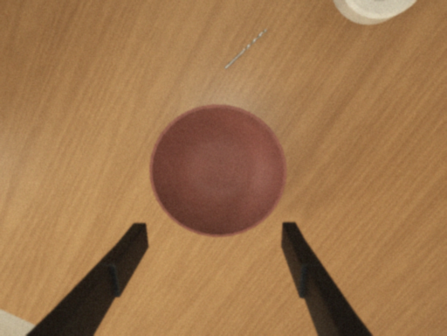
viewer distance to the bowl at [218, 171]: 28.3cm
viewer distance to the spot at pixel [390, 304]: 33.1cm
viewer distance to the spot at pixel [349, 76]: 26.0cm
